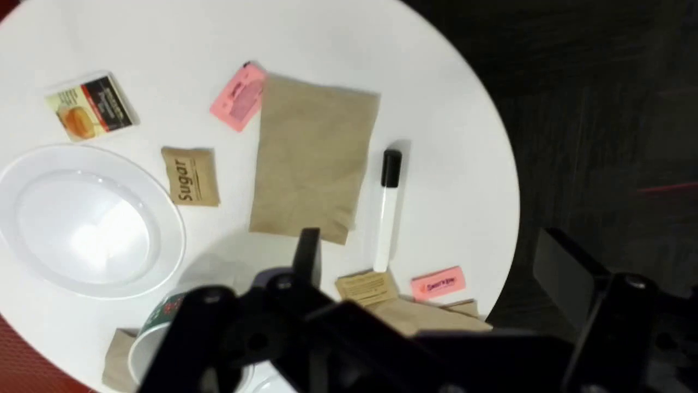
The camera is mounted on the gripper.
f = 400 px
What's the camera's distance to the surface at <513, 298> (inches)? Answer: 55.7 in
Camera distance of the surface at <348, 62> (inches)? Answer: 14.0 in
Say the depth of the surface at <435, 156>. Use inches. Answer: 16.0 in
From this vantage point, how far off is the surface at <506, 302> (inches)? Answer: 55.9 in
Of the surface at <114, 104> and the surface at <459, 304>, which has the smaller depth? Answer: the surface at <114, 104>
